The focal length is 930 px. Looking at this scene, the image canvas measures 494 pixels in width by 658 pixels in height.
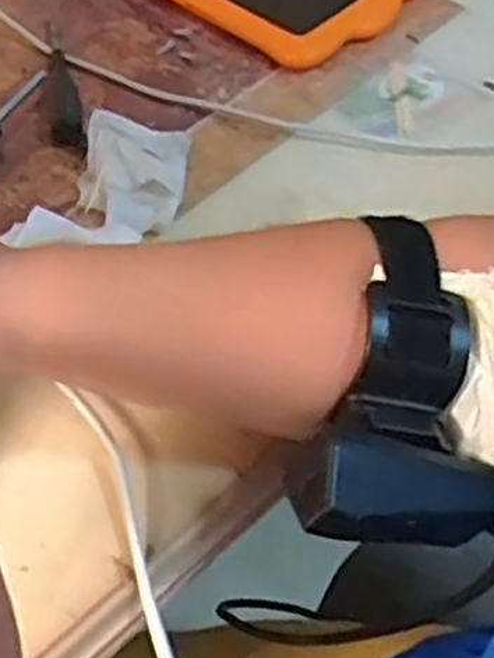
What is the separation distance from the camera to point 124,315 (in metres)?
0.305

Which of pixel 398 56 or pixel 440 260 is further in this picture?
pixel 398 56

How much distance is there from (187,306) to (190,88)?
10.05 inches

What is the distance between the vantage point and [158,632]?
343 mm

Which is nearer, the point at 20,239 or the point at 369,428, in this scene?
the point at 369,428

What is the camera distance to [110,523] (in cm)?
36.2

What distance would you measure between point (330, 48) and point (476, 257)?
0.253m

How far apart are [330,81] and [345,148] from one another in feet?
0.178

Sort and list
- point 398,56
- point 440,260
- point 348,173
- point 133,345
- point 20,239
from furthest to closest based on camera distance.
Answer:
point 398,56 → point 348,173 → point 20,239 → point 440,260 → point 133,345

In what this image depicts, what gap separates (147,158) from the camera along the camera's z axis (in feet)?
1.526

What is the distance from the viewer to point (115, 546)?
14.02 inches

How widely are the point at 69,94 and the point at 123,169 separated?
2.86 inches

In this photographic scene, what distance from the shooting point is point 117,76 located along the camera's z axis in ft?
1.756

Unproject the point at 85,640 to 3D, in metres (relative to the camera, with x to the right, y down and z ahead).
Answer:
(-0.060, 0.114, 0.341)

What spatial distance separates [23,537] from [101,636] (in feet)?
0.157

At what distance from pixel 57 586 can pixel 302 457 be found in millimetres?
107

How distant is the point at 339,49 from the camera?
555mm

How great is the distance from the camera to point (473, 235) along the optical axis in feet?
1.153

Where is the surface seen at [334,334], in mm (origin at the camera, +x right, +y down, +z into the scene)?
(29, 2, 325)

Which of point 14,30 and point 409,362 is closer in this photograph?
point 409,362

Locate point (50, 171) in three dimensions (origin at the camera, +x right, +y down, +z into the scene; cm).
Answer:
(-10.5, -8.4, 48.2)

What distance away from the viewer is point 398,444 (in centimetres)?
32.5

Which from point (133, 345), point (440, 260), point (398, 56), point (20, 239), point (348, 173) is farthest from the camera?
point (398, 56)
